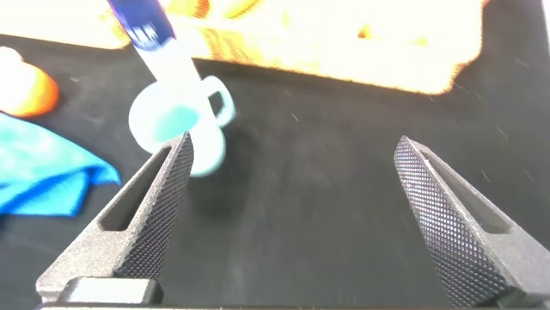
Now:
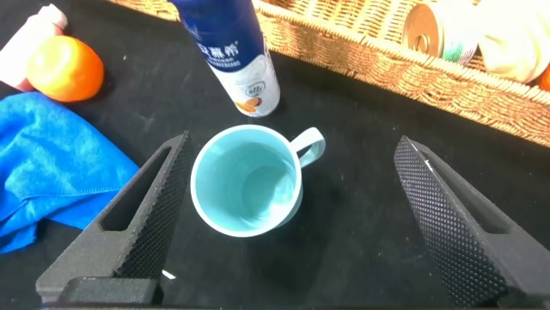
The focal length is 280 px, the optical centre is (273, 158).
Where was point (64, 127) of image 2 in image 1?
[23, 133]
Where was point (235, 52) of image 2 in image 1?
[152, 33]
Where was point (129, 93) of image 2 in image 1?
[80, 104]
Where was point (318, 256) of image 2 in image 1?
[245, 189]
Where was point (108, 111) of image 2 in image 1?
[62, 120]
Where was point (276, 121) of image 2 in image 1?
hidden
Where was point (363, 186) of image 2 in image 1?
[272, 134]
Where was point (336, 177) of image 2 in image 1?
[251, 132]
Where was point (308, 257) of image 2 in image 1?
[237, 193]
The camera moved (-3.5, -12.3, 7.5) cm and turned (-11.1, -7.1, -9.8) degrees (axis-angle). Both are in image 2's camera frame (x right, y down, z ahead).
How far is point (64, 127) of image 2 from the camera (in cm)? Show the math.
Match in image 1: (23, 133)
Lens distortion: small
Without the rotation = (23, 133) rotated by (11.1, 7.1, 9.8) degrees = (81, 44)
Parallax in y = 44 − 127 = -83 px
Pixels from centre = 44 − 158 = -114 px
Depth = (focal length × move down − pixels from centre × move ahead) / parallax = (280 × (-12.3) − (-114) × 7.5) / (-83) = (-3444 − (-855)) / (-83) = -2589 / (-83) = 31.2 cm
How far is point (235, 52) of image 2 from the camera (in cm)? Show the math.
Match in image 1: (152, 33)
Lens distortion: small
Without the rotation = (152, 33) rotated by (11.1, 7.1, 9.8) degrees = (209, -50)
Parallax in y = -50 − 52 = -102 px
Pixels from centre = -50 − 158 = -208 px
Depth = (focal length × move down − pixels from centre × move ahead) / parallax = (280 × (-12.3) − (-208) × 7.5) / (-102) = (-3444 − (-1560)) / (-102) = -1884 / (-102) = 18.5 cm
